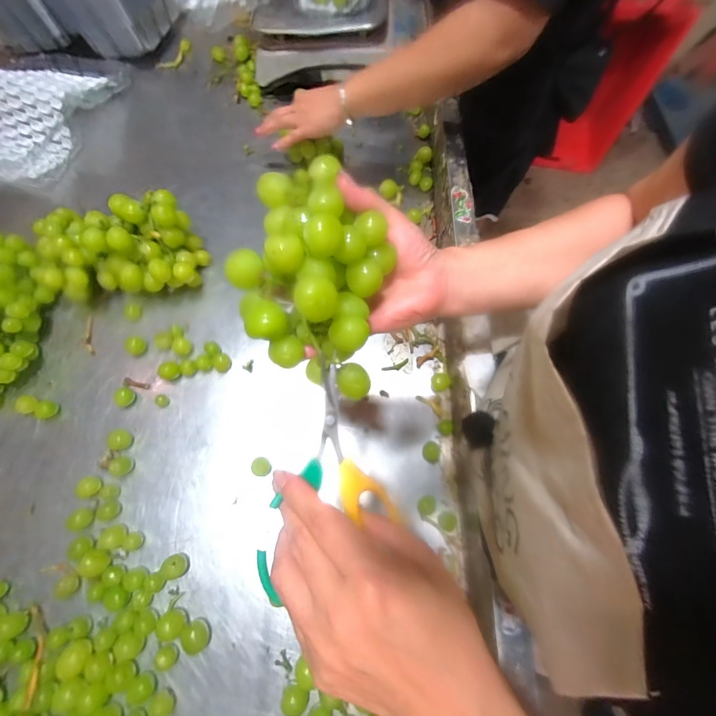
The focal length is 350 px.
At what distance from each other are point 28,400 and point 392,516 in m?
0.51

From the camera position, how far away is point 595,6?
52.8 cm

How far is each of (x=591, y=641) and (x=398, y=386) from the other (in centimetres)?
36.3

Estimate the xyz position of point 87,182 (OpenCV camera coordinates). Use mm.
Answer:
(-491, -318, 638)

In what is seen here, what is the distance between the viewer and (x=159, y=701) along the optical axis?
0.36 meters

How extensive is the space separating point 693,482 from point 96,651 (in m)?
0.52

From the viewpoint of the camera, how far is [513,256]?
28.7cm

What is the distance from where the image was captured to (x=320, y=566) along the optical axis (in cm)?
17.4

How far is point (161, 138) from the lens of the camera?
0.65m

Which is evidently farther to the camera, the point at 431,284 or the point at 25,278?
the point at 25,278

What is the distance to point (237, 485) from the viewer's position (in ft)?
1.43

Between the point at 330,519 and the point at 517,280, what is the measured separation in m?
0.23

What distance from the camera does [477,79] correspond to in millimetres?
469

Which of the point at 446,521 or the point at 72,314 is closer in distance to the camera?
the point at 446,521

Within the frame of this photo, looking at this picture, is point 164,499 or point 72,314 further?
point 72,314

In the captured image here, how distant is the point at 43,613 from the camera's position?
1.251ft

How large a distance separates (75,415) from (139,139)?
508 mm

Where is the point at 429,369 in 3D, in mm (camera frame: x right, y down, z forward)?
(101, 17, 494)

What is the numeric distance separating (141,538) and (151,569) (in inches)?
1.49

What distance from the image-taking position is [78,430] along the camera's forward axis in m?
0.46

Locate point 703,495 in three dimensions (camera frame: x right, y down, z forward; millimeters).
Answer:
(131, 52, 134)

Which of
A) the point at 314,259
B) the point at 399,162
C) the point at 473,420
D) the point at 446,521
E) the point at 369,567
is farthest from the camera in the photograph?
the point at 399,162

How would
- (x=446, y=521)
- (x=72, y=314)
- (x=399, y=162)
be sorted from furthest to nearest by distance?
(x=399, y=162), (x=72, y=314), (x=446, y=521)
